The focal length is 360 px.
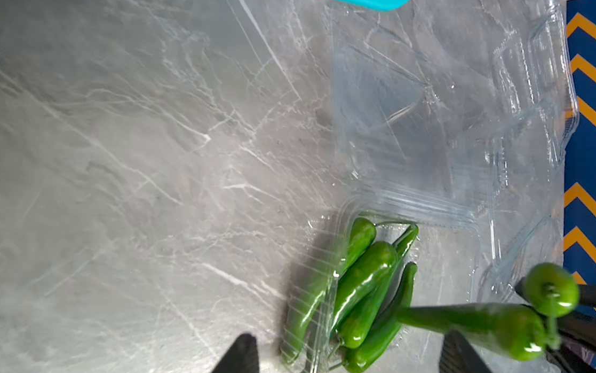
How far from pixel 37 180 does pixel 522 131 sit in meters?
0.535

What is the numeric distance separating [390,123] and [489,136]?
0.620 feet

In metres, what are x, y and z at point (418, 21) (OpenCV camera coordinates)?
(0.115, -0.148, 0.318)

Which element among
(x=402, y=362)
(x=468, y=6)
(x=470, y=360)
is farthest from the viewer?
(x=468, y=6)

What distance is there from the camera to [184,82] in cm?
20.2

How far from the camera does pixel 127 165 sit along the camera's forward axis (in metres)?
0.190

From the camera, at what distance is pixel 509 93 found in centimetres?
44.3

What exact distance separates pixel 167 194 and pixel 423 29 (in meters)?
0.269

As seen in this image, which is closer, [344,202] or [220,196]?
[220,196]

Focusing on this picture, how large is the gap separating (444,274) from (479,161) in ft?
0.441

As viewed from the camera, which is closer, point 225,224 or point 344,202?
point 225,224

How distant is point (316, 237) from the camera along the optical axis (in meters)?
0.263

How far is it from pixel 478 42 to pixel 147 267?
0.400 meters

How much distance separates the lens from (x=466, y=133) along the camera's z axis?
378mm

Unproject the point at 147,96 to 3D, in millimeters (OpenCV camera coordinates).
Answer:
(-75, -44, 193)

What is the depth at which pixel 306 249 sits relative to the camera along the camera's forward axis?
25.8 cm

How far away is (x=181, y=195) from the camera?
0.206 m

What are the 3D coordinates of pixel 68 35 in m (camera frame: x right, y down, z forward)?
(-0.101, -0.064, 0.172)

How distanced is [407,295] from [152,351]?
0.616 feet

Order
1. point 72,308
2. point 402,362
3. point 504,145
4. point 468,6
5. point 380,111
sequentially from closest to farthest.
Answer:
point 72,308 < point 380,111 < point 402,362 < point 468,6 < point 504,145

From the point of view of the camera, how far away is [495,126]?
422 millimetres

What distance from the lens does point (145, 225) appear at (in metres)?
0.197

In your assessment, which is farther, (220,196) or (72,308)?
(220,196)
